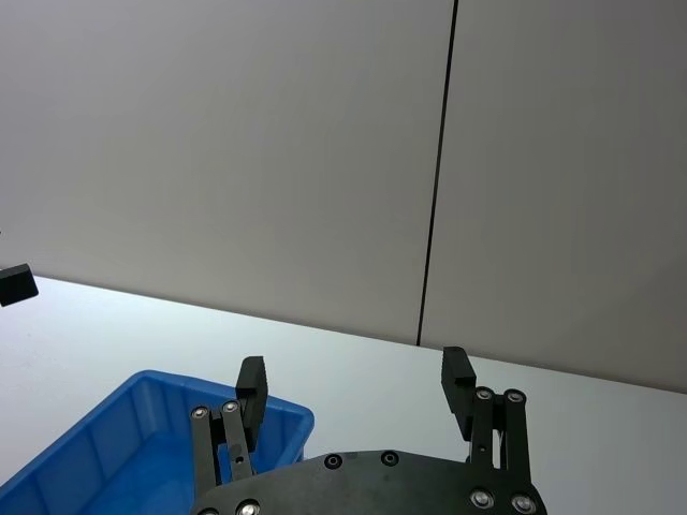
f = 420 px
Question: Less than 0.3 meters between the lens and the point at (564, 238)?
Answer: No

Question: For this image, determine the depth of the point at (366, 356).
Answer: 0.541 meters

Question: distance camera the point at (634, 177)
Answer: 0.427 meters

